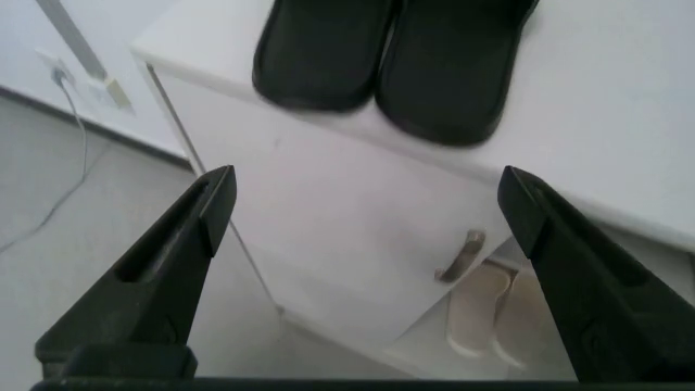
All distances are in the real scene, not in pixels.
Input: How far do you reckon point (203, 354) is from point (212, 282)? Reply in plain English.
Output: As the crow flies, point (203, 354) to point (212, 282) is 5.6 inches.
Input: Find the distance between point (203, 354) and the camera. Reply in plain English.
Output: In this image, the depth of point (203, 354) is roughly 27.8 inches.
Input: Along the viewing direction, how far away is point (212, 282)? Reply in plain English.
Output: The camera sees point (212, 282) at a depth of 30.1 inches.
Input: Work out how far point (127, 237) is from the camera's viewpoint. Reply in plain English.
Output: The distance between the camera and point (127, 237) comes out to 32.0 inches.
